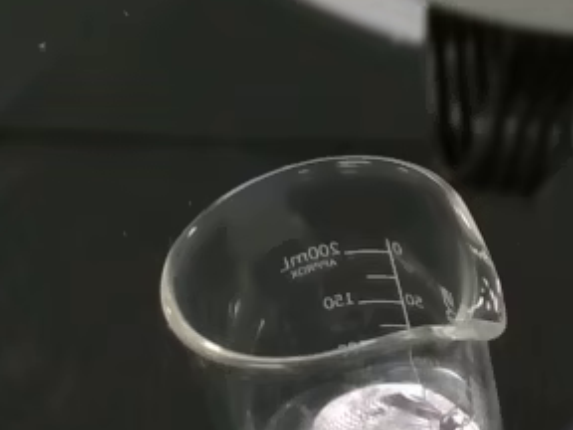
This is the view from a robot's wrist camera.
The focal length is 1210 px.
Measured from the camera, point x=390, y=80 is 19 inches away.
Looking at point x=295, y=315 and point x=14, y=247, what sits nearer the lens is point x=295, y=315.
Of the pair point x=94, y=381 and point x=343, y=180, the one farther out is point x=94, y=381.
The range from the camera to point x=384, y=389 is 10 inches.
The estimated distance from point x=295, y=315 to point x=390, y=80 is 8 inches.
